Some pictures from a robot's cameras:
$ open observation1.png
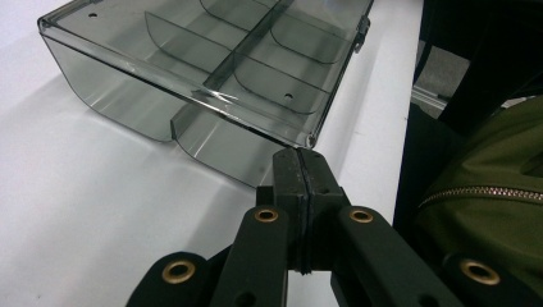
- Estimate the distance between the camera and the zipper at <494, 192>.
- 18.1 cm
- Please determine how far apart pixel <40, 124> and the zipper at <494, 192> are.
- 27.2 cm
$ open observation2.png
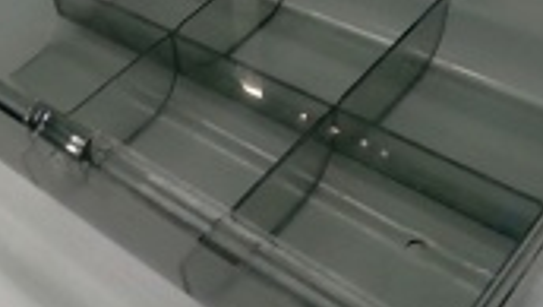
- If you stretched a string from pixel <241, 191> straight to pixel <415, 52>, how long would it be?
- 6.7 cm
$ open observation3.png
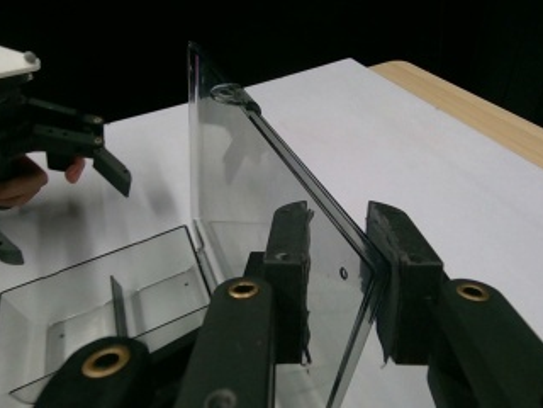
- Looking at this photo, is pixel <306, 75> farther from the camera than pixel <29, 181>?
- Yes
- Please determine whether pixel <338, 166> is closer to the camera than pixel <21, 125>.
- No
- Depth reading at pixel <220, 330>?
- 5.7 cm
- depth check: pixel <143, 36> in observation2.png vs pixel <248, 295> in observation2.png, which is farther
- Pixel <143, 36> in observation2.png
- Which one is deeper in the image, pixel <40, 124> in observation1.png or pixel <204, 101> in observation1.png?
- Pixel <40, 124> in observation1.png
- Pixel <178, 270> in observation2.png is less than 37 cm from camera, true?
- Yes
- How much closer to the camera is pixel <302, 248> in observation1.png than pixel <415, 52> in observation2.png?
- 13.6 cm
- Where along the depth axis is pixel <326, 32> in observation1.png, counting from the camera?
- 23.6 cm
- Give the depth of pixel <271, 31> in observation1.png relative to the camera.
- 21.1 cm
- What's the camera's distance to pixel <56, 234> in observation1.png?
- 11.7 cm
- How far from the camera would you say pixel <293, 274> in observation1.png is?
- 12.7 cm
